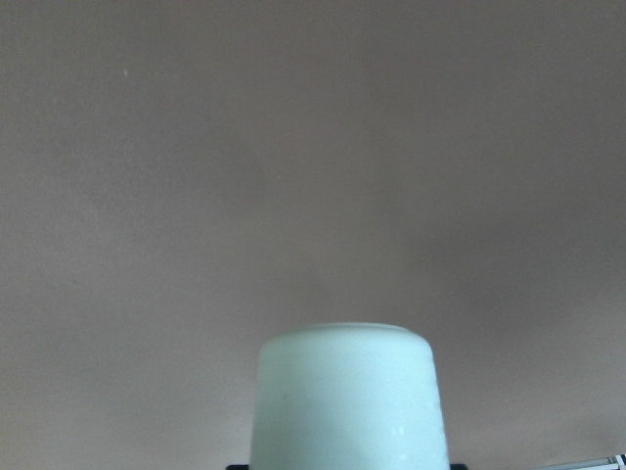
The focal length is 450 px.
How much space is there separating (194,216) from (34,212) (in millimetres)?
66

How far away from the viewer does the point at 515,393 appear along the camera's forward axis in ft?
1.376

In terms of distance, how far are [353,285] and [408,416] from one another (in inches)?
5.01

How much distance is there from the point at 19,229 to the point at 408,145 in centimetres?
17.2

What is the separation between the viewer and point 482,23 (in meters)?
0.138

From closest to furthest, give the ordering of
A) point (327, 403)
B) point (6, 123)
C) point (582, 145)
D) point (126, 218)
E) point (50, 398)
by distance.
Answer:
point (327, 403)
point (6, 123)
point (582, 145)
point (126, 218)
point (50, 398)

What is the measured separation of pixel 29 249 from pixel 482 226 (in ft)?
0.703

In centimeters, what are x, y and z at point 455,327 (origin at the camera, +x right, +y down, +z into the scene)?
(9.5, 6.0, 30.4)

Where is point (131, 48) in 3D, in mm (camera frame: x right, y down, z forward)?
(-55, -57, 138)

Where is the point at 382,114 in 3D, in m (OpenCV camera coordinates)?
(0.025, -0.044, 0.162)

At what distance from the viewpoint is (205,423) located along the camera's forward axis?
0.439 metres

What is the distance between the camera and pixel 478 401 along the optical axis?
0.434 meters

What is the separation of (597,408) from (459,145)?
44.4 cm

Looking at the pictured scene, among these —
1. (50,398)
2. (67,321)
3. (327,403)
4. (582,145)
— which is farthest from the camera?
(50,398)

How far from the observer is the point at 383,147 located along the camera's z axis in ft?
0.574

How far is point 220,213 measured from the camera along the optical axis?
0.200 metres

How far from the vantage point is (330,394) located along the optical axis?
0.127 meters

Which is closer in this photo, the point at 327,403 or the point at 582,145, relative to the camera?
the point at 327,403

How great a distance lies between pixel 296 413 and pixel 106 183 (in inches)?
4.68

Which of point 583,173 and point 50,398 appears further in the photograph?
point 50,398

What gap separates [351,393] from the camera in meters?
0.127

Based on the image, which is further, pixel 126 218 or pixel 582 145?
pixel 126 218

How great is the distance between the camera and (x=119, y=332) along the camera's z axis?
28.3 centimetres
